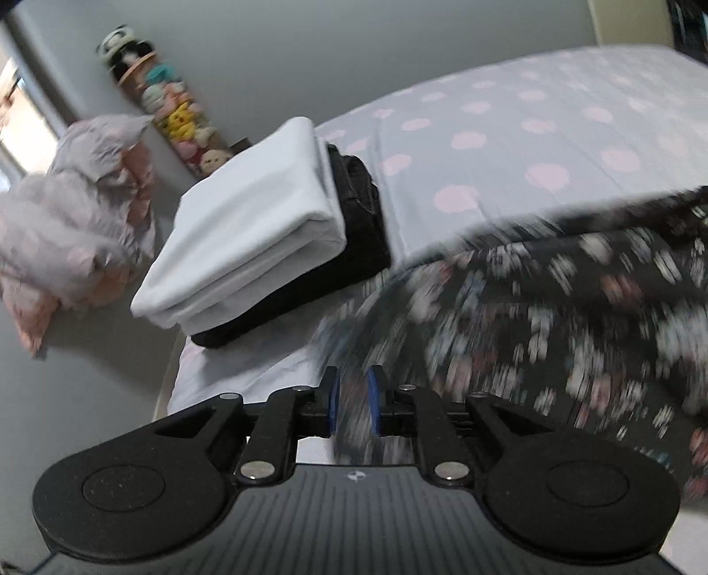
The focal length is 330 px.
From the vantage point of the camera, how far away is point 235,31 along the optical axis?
1085 millimetres

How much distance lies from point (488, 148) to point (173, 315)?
537mm

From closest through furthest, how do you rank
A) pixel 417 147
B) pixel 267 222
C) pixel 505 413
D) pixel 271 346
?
pixel 505 413 < pixel 267 222 < pixel 271 346 < pixel 417 147

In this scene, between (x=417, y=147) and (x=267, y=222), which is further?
(x=417, y=147)

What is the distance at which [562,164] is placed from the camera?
0.397 m

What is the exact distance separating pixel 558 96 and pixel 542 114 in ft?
0.341

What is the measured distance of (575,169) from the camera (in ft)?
1.249

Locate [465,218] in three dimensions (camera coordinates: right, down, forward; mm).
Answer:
(140, -111, 414)

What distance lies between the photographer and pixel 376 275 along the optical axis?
41.4 centimetres

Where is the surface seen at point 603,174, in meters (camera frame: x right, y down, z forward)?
(0.353, -0.186, 0.355)

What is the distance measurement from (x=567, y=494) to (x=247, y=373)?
1.371 feet

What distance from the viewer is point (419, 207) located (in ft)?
1.514

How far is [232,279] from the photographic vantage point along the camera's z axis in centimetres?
33.5

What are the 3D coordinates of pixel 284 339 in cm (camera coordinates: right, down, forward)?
(-9.8, 4.8, 42.1)

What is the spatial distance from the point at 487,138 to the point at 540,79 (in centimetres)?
34.2

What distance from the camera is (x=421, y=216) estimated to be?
1.477 ft

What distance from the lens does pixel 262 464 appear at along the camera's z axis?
6.2 cm

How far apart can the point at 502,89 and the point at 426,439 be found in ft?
2.714

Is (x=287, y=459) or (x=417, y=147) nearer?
(x=287, y=459)

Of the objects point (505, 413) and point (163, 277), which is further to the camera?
point (163, 277)

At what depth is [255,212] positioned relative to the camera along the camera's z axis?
34.1 cm

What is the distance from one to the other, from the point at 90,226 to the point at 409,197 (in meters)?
0.915

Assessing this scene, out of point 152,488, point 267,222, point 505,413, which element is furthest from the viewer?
point 267,222
